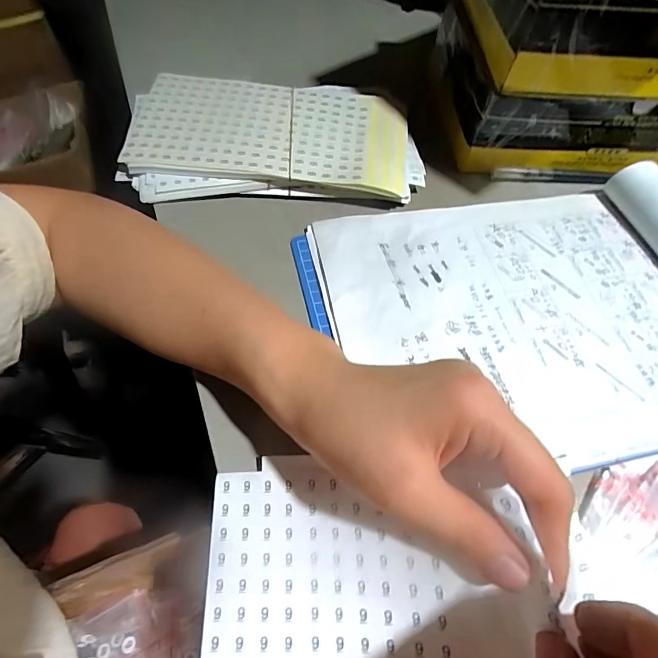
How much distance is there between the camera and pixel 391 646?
19.7 centimetres

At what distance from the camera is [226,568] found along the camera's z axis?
21.4 centimetres

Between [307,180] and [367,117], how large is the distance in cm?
10.0

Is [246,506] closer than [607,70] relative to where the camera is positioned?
Yes

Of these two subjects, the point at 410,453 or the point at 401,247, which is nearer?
the point at 410,453

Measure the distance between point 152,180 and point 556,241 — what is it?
13.06 inches

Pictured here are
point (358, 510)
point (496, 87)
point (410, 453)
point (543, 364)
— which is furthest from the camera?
point (496, 87)

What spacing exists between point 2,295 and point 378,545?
24.3cm

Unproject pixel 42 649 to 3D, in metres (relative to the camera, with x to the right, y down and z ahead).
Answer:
(-0.174, 0.194, 0.237)

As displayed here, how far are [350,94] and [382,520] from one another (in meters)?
0.368

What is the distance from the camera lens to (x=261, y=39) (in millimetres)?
688

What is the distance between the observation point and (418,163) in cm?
37.6

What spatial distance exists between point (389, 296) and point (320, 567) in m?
0.181

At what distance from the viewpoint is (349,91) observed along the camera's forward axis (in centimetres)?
39.8

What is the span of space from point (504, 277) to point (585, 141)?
15.4cm

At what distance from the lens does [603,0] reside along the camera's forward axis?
0.273 m

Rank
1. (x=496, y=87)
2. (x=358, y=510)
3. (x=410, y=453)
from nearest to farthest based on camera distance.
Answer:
(x=410, y=453) < (x=358, y=510) < (x=496, y=87)

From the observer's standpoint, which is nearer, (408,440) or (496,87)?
(408,440)

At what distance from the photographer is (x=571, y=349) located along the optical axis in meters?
0.297

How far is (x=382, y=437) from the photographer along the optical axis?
169 mm

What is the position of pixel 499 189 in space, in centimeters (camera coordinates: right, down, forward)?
(15.1, -12.5, 38.1)

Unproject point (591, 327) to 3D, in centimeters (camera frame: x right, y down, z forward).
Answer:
(18.6, -0.1, 30.8)

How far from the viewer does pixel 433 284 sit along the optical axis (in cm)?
31.6
